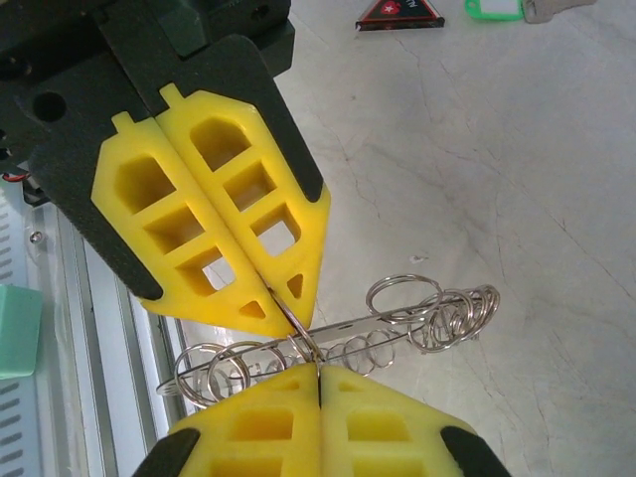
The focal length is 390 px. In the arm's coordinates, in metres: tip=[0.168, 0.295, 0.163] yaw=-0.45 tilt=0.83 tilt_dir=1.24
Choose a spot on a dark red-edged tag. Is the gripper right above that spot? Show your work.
Dark red-edged tag: pixel (415, 19)
Going straight down, the gripper lands at: (352, 388)
Offset right in the image ≈ 0.062 m
Offset up in the image ≈ 0.273 m
Image right, in the arm's axes = (cos(yaw), sin(yaw)) = (cos(-0.45), sin(-0.45)) = (0.900, -0.435)
Image up, in the arm's axes = (-sin(yaw), cos(yaw)) = (0.435, 0.900)
Move = offset right * image right + offset up * image up = 0.062 * (0.900, -0.435) + 0.273 * (0.435, 0.900) = (0.175, 0.219) m
Goal = tip + move = (0.168, 0.295) + (0.175, 0.219) = (0.343, 0.514) m
Distance to move = sqrt(0.175^2 + 0.219^2) = 0.280 m
Lined up (within 0.02 m)? 0.280 >= 0.02, so no
